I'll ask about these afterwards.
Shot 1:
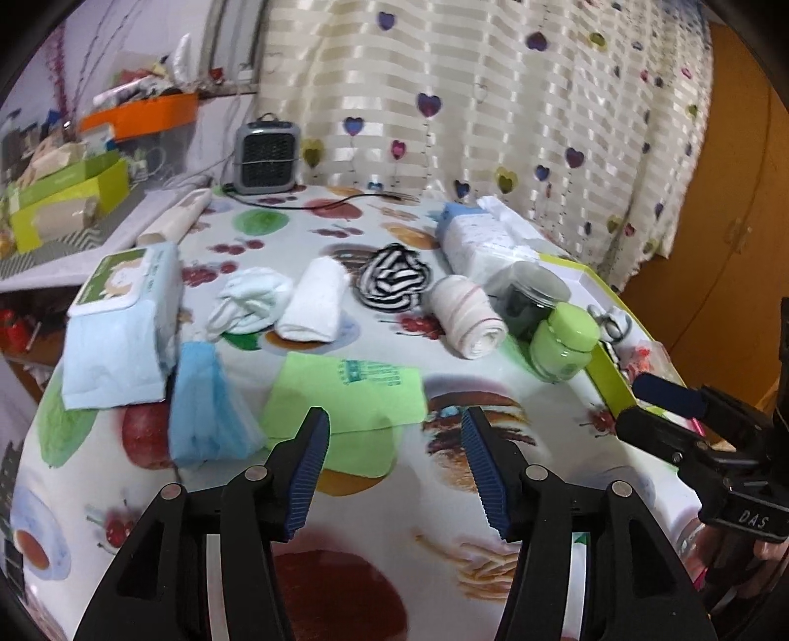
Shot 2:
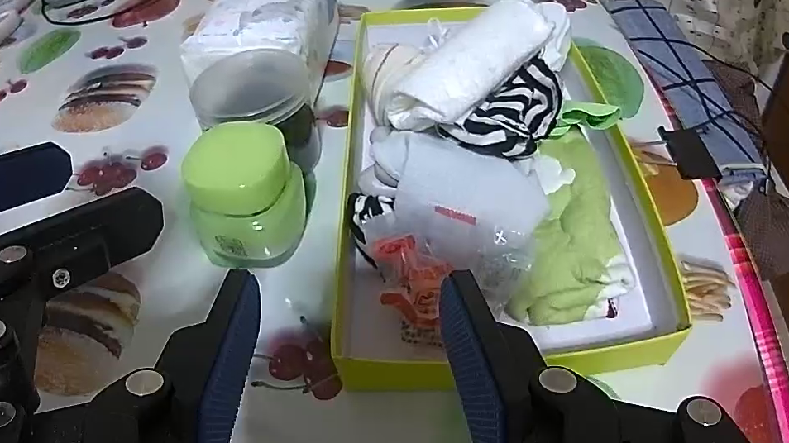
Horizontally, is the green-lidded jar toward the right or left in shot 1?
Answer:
Right
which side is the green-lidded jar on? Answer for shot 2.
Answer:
Left
